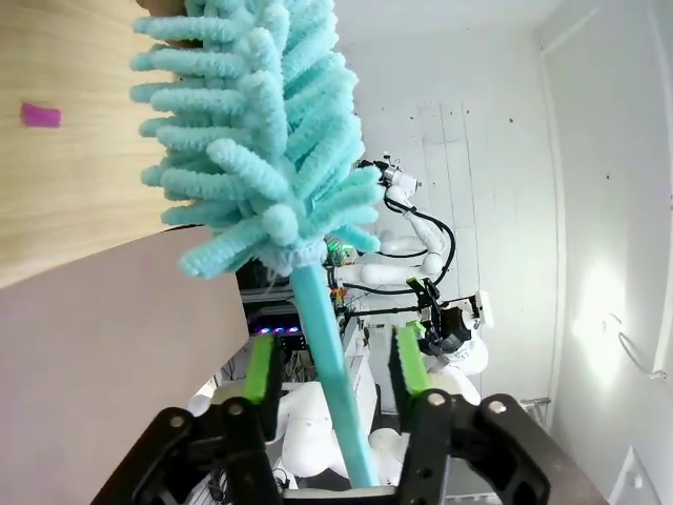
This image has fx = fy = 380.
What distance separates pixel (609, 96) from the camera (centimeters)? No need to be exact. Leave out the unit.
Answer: 188
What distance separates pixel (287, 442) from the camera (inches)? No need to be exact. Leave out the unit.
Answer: 33
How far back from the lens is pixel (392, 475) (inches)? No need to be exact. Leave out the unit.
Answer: 37
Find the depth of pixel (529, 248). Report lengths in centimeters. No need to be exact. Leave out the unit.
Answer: 321
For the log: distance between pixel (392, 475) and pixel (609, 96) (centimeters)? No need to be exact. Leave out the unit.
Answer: 249
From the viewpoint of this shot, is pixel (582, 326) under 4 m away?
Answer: yes
